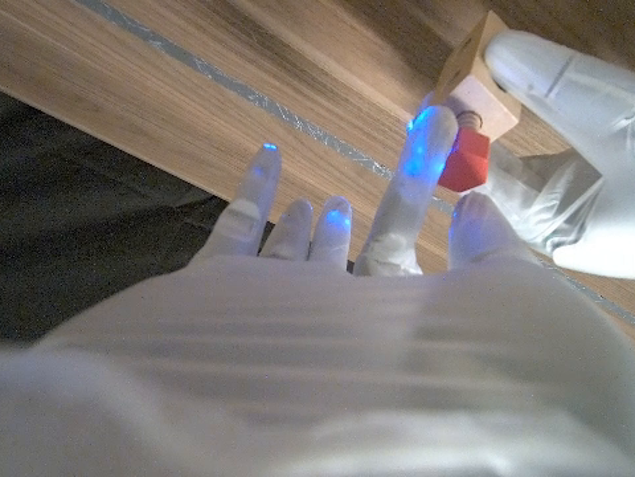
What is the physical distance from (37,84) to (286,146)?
0.351m

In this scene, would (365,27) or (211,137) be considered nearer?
(365,27)

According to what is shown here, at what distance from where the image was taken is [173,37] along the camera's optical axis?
11.84 inches

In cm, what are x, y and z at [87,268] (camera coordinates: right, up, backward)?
(-33.4, -4.1, -45.6)

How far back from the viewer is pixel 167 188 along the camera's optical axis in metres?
0.524

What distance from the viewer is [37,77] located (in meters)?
0.419

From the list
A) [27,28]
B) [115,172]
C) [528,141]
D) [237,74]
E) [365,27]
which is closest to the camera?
[365,27]

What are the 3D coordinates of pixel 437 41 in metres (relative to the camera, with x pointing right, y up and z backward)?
(0.092, 0.139, -0.226)

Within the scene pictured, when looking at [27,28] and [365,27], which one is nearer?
[365,27]

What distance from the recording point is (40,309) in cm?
42.3

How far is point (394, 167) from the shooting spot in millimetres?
346

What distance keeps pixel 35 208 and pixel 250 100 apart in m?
0.368

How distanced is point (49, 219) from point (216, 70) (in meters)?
0.344

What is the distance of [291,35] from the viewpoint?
26.0cm

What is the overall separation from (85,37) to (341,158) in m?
0.295

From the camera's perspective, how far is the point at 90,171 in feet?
1.622

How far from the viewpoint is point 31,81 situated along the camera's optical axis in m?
0.431

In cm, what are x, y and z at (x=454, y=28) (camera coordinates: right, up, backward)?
(10.1, 14.1, -21.5)

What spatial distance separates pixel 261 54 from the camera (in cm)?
28.5

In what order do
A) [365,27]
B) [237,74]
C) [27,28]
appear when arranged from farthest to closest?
[27,28] → [237,74] → [365,27]

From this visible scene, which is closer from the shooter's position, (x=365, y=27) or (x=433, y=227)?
(x=365, y=27)

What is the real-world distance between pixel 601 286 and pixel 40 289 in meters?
0.797

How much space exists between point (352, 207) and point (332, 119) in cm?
14.4
